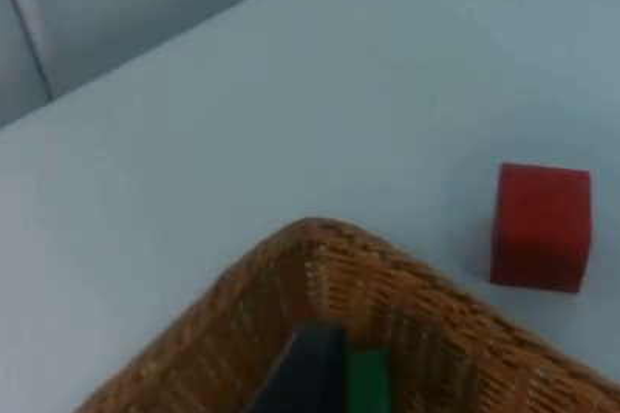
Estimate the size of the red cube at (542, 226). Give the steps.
Physical span: about 6.7 cm
Endpoints: (536, 288), (549, 167)
Span in pixels = sqrt((549 - 536)^2 + (288 - 167)^2) = 122 px
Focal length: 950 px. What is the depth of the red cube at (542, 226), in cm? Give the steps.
Distance = focal length * physical span / span in pixels = 950 * 6.7 / 122 = 52.2 cm
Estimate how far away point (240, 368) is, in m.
0.469
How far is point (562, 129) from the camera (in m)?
0.611
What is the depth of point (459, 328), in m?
0.445
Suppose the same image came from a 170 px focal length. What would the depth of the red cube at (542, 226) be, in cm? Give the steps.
Distance = focal length * physical span / span in pixels = 170 * 6.7 / 122 = 9.3 cm
